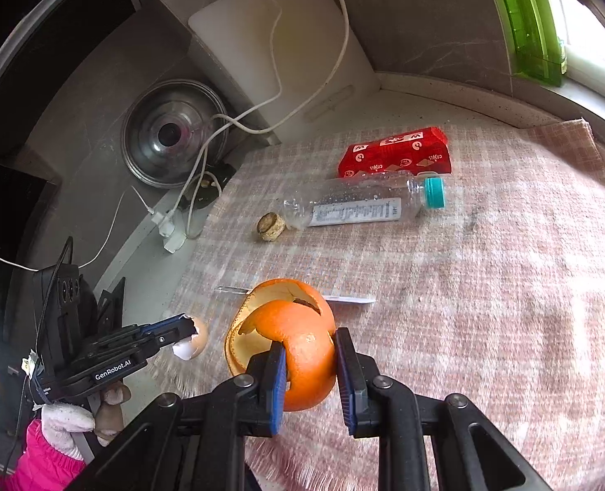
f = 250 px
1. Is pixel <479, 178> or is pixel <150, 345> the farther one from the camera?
Pixel <479, 178>
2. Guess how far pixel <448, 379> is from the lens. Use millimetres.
About 148mm
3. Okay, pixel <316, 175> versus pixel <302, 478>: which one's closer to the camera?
Pixel <302, 478>
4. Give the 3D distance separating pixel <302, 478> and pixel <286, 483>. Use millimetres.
About 33mm
